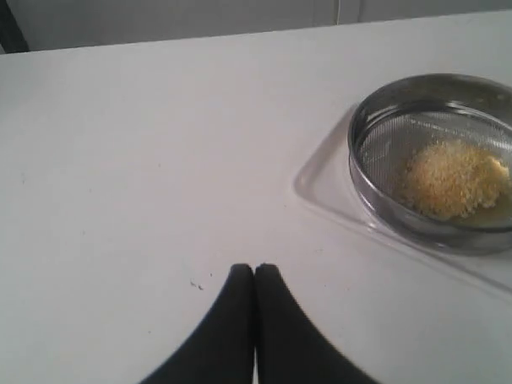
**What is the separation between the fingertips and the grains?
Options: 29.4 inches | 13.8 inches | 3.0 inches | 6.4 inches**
13.8 inches

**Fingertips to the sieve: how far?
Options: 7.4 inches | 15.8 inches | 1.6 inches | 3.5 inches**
15.8 inches

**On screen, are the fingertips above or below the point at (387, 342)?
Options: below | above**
above

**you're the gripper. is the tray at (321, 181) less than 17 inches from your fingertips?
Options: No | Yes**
Yes

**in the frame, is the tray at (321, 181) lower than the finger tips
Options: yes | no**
no

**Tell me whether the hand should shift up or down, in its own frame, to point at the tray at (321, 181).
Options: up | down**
down

